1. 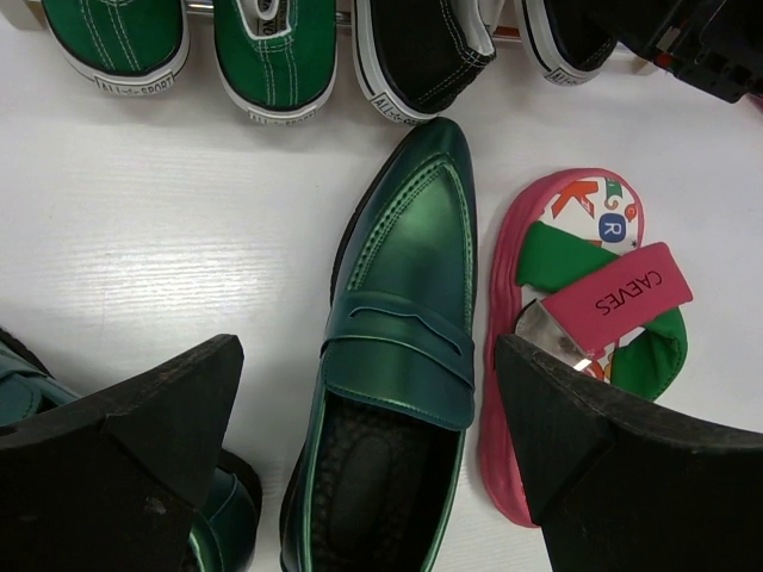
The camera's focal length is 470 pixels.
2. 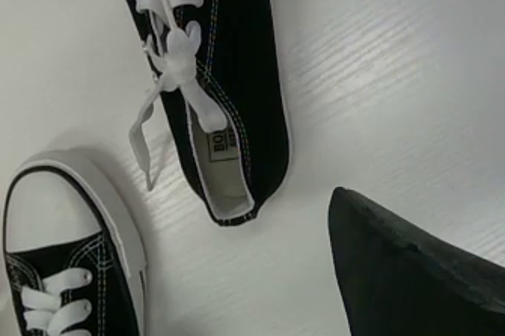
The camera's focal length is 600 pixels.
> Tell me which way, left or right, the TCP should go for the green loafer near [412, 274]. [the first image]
Confirmed: right.
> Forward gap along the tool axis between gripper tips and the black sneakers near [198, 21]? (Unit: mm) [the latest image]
That'd be 149 millimeters.
